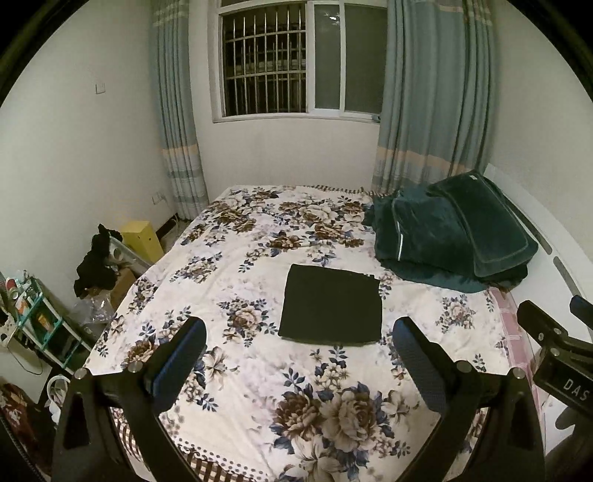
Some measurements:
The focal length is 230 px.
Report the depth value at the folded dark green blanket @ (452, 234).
824 mm, roughly.
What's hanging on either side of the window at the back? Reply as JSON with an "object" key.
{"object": "curtains"}
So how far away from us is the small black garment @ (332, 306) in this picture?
Its depth is about 677 mm.
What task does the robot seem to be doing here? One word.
Folding
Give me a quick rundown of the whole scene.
It's a bedroom with a bed under a flower-patterned cover, a dark piece of fabric lying flat in the middle and a dark green bundle toward the right. Behind the bed is a window with bars and blue-gray curtains, and assorted clutter sits on the floor to the left. Black gripper arms reach in from the bottom of the view.
